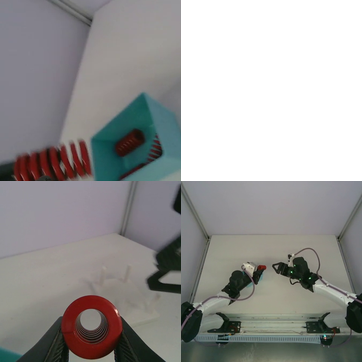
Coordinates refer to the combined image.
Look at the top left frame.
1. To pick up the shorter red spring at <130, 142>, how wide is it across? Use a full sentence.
Width-wise, the shorter red spring at <130, 142> comes in at 3.0 cm.
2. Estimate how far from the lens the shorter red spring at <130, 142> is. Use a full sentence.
The shorter red spring at <130, 142> sits 36.7 cm from the camera.
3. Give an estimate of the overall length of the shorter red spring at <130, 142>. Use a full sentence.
The actual length of the shorter red spring at <130, 142> is close to 6.2 cm.
